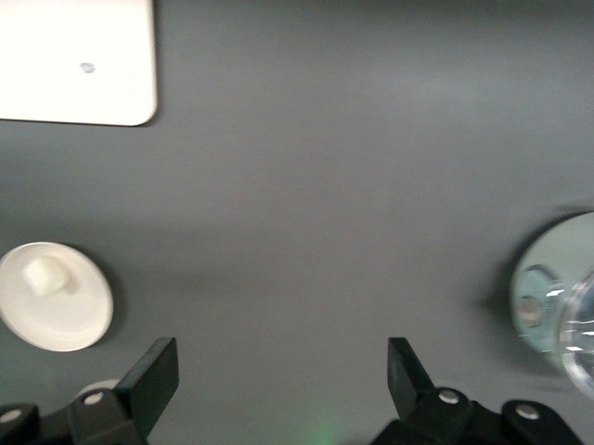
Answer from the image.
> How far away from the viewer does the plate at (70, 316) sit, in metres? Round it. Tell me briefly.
The plate at (70, 316) appears at a camera distance of 0.62 metres.
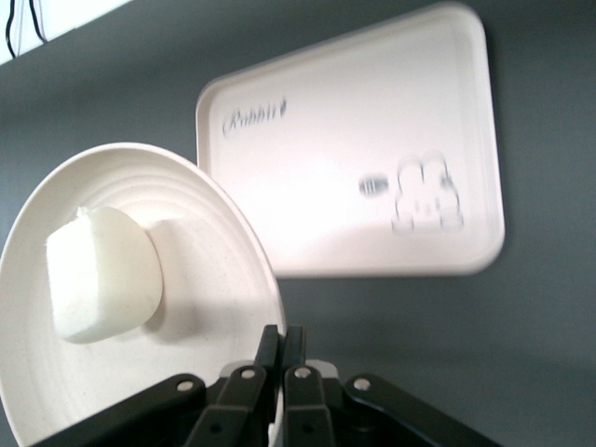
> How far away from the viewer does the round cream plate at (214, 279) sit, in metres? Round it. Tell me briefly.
The round cream plate at (214, 279) appears at a camera distance of 0.18 metres.
